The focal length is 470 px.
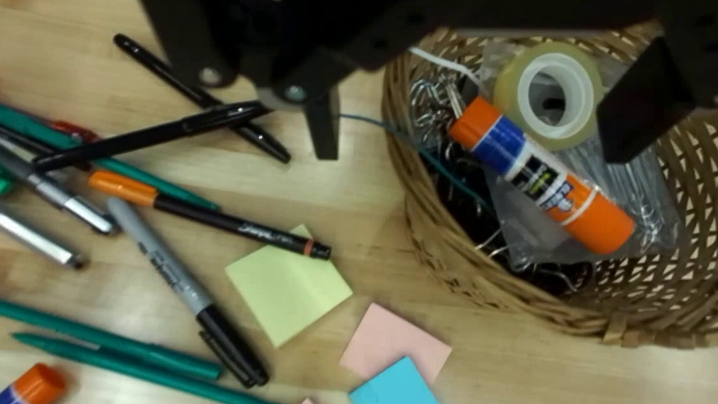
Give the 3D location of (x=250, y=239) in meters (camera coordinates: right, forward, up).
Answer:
(-0.063, 0.279, -0.022)

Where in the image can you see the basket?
(447, 241)

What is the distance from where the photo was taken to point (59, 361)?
0.263 meters

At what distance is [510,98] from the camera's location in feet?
0.872

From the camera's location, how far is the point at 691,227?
27.8 centimetres

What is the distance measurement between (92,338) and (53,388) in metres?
0.028

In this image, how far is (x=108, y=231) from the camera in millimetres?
275

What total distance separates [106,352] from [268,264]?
0.322ft

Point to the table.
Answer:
(371, 189)

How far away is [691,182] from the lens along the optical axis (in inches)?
11.02

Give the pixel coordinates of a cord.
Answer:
[368,120]

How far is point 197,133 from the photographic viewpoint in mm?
282

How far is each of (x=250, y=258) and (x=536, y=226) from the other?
168mm

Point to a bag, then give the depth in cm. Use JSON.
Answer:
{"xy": [628, 189], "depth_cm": 27.5}

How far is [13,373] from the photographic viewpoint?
0.857 ft

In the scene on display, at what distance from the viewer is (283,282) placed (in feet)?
0.925

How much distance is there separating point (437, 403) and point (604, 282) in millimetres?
124

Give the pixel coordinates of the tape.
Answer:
[557,130]

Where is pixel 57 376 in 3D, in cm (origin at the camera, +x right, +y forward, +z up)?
(-16.0, 25.6, -9.3)

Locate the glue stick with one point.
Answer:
(538,177)
